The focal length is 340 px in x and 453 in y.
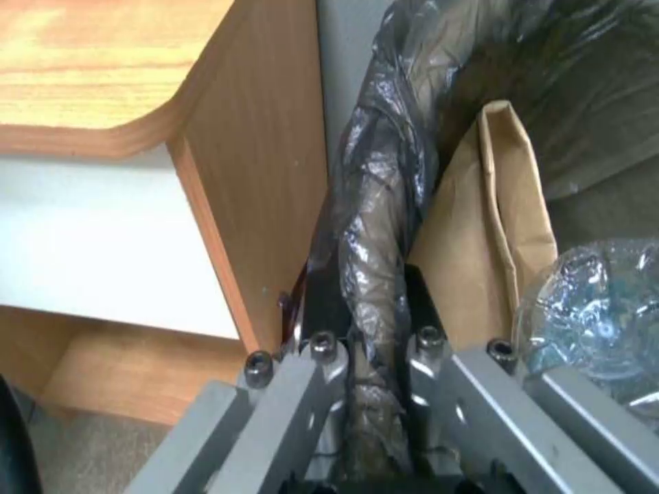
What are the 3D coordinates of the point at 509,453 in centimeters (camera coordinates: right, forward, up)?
(3.9, 7.1, -3.3)

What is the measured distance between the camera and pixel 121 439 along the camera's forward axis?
0.582m

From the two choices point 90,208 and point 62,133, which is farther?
point 90,208

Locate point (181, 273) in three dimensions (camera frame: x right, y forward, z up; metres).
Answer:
(-0.121, 0.274, -0.015)

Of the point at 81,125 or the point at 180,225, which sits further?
the point at 180,225

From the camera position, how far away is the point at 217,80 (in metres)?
0.226

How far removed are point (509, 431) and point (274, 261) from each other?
1.028 feet

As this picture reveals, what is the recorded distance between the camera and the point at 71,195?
23.7 cm

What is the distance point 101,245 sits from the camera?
269 mm

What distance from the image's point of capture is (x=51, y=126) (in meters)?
0.174

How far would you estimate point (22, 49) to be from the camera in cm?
21.7

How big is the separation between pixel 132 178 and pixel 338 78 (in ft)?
1.388

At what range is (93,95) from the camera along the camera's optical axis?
183 millimetres

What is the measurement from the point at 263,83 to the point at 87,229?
0.567 ft

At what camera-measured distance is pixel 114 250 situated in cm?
27.1

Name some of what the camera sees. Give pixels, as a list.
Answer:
- bottle (597, 302)
- paper bag (494, 226)

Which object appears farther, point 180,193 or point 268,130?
point 268,130

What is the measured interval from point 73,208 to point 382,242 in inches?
9.74
